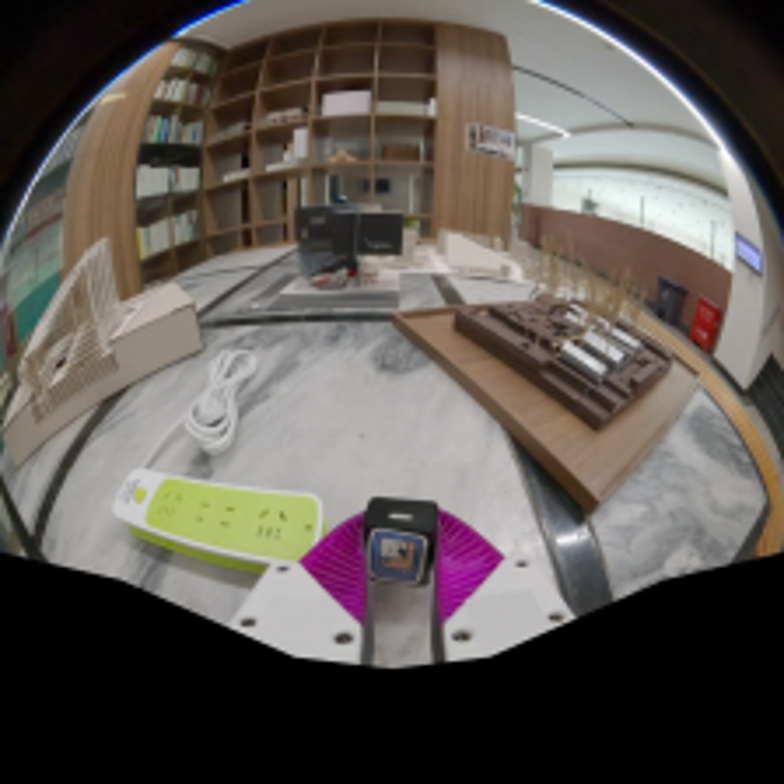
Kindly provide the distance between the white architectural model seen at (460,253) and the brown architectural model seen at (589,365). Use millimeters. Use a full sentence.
The distance separating the white architectural model seen at (460,253) and the brown architectural model seen at (589,365) is roughly 806 millimetres.
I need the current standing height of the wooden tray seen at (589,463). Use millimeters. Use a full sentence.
As it sits, the wooden tray seen at (589,463) is 23 millimetres tall.
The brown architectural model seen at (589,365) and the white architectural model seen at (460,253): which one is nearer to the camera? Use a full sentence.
In the depth comparison of the brown architectural model seen at (589,365) and the white architectural model seen at (460,253), the closer one is the brown architectural model.
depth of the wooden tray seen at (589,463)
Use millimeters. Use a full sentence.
From where the picture was taken, the wooden tray seen at (589,463) is about 257 millimetres away.
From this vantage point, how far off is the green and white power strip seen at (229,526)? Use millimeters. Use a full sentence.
The camera's distance to the green and white power strip seen at (229,526) comes out to 174 millimetres.
